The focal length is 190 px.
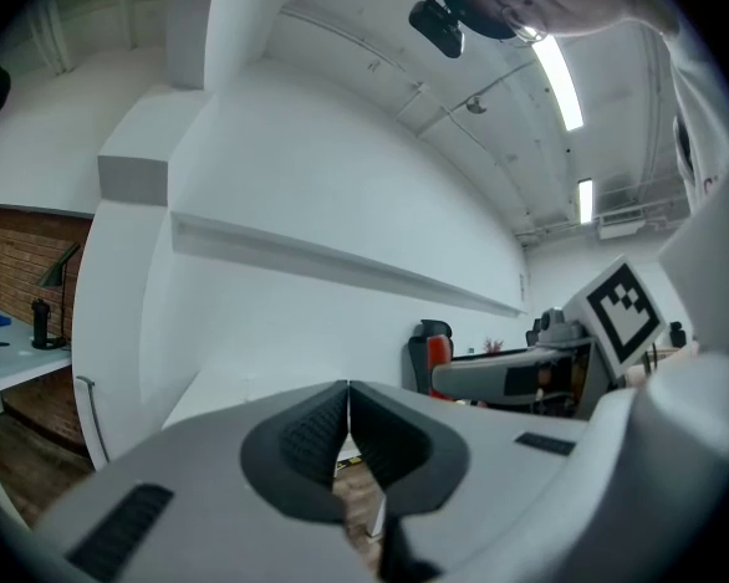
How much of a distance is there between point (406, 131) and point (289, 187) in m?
1.593

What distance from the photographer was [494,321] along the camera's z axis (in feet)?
8.398

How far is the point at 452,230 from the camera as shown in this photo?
1.766 metres

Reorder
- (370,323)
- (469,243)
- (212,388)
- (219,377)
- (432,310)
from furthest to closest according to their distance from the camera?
(469,243) > (432,310) > (370,323) > (219,377) > (212,388)

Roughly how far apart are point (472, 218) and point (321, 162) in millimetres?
1974

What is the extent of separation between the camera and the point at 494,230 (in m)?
2.602

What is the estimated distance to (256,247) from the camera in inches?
36.10

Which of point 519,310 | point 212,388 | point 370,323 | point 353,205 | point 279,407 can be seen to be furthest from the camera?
point 519,310

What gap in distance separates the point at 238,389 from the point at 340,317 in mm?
688

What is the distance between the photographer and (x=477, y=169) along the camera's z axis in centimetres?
211.4

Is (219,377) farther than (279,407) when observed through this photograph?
Yes

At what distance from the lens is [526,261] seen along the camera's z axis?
387.4cm

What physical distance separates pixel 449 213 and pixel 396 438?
6.988ft

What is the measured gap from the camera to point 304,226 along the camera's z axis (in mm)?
922

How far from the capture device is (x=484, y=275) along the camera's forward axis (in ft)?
6.931

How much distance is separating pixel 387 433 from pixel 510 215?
426.2 cm

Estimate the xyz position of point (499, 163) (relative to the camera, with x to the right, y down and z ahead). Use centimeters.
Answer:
(187.2, -173.9, 197.5)

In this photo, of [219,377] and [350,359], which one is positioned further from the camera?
[350,359]

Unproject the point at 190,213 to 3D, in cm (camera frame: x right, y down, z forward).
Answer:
(-77.3, -35.4, 61.0)

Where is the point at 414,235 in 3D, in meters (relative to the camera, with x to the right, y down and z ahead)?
(0.394, -0.435, 1.409)

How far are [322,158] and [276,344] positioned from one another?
116.3 centimetres

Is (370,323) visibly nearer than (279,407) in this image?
No

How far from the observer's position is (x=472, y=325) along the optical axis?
6.906ft
